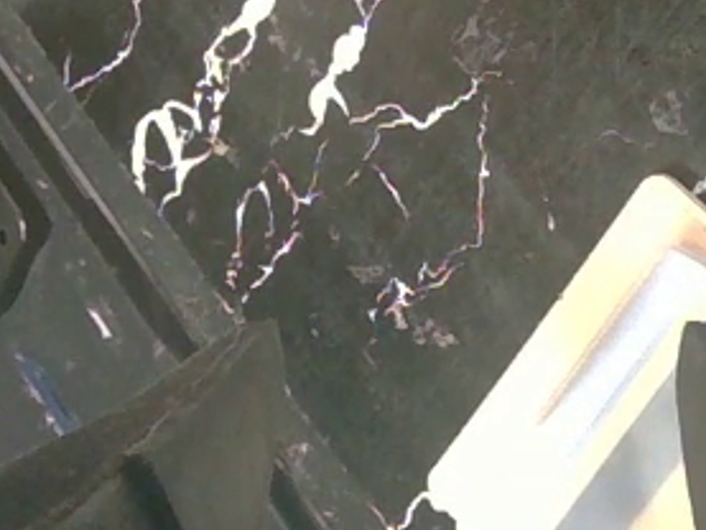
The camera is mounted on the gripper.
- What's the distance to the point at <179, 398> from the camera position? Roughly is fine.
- Estimated at 12cm.
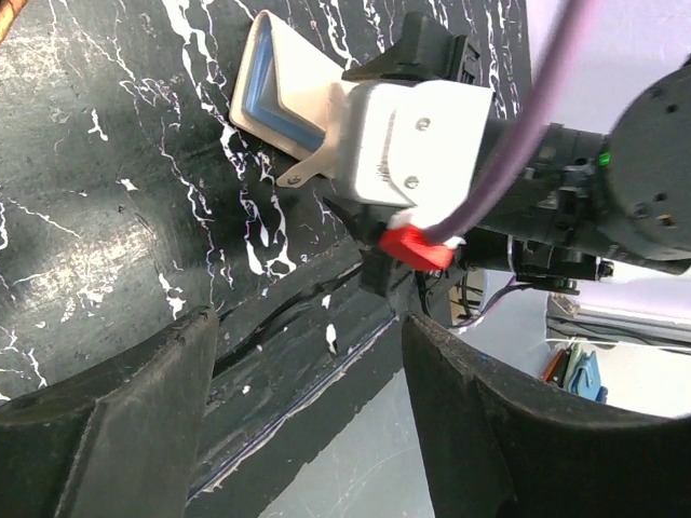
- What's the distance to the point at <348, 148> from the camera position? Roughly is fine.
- Estimated at 17cm.
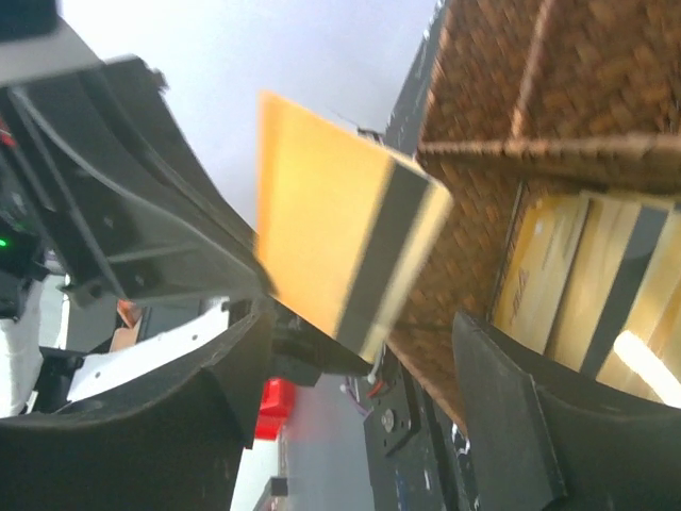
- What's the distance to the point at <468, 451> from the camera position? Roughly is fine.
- Estimated at 30cm.
